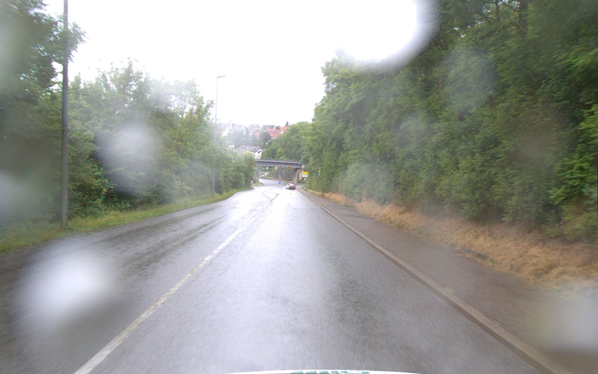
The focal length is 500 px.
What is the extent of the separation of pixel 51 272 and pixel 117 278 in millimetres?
1323

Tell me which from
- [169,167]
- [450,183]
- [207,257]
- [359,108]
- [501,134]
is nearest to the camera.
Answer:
[207,257]

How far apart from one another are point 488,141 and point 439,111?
540 cm

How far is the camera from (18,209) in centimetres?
1589

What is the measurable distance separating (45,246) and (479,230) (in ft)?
36.0

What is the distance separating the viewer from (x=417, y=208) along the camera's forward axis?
19.6 m

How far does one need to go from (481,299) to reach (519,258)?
161 inches

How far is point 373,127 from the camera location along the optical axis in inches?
1090

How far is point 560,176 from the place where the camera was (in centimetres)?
1003

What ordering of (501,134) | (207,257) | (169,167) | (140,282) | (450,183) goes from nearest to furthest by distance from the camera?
(140,282), (207,257), (501,134), (450,183), (169,167)

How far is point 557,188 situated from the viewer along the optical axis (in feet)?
32.8

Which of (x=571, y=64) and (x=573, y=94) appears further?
(x=573, y=94)

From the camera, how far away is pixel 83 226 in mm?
15025

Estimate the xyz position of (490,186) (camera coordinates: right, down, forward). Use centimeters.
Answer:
(500, 6, 1348)

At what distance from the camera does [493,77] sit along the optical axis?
13914 mm

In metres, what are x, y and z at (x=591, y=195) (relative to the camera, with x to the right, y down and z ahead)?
(5.01, 0.19, 8.76)

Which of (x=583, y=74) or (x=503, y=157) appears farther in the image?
(x=503, y=157)

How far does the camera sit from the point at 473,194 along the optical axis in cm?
1406

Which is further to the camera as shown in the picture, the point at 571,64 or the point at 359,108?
the point at 359,108

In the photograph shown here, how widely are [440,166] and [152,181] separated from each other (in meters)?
16.9

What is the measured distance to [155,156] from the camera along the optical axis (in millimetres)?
28262

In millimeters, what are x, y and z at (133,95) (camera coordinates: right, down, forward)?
(-8227, -4076, 24237)

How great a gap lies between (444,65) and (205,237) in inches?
395
